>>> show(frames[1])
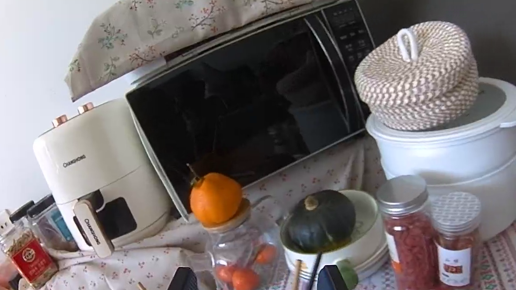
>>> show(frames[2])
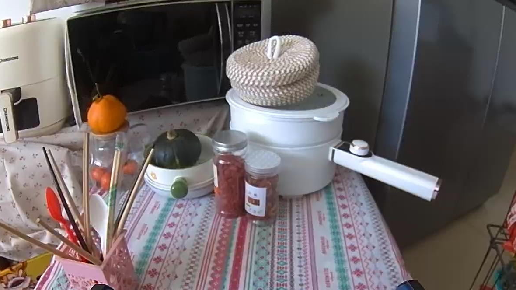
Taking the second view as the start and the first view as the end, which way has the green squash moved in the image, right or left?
right
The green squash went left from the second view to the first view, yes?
no
